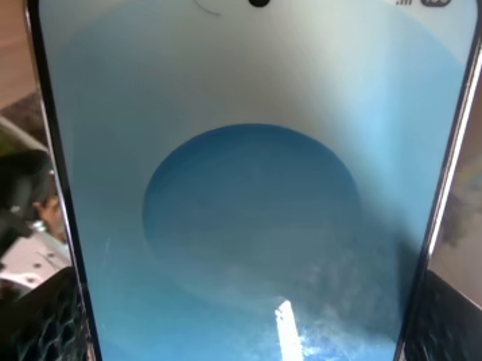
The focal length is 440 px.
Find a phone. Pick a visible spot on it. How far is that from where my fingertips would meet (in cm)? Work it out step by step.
Where the fingertips would meet: pixel (244, 290), depth ≈ 9.5 cm
Phone: pixel (257, 80), depth ≈ 7.1 cm
Forward = object depth − fingertip depth = 7.1 − 9.5 = -2.4 cm
Right of the fingertips ≈ 0.2 cm
Down from the fingertips ≈ -4.3 cm
Straight-line distance = √(forward² + right² + down²) = √((-2.4)² + 0.2² + (-4.3)²) = 4.9 cm
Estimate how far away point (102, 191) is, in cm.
8.0
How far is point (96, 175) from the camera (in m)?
0.079
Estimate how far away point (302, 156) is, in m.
0.077
